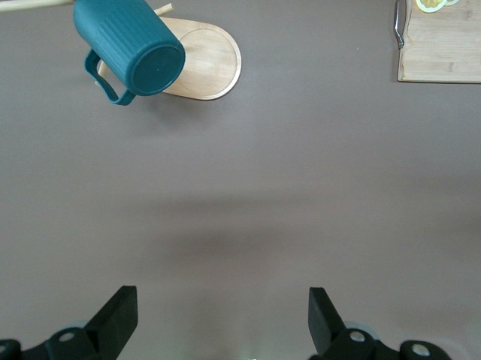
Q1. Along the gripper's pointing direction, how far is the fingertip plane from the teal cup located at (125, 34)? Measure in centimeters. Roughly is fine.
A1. about 14 centimeters

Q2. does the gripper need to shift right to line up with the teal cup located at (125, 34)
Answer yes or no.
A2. no

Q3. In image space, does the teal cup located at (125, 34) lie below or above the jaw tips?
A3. above

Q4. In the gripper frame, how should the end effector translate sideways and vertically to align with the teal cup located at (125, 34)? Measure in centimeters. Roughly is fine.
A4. left 11 centimeters / up 20 centimeters

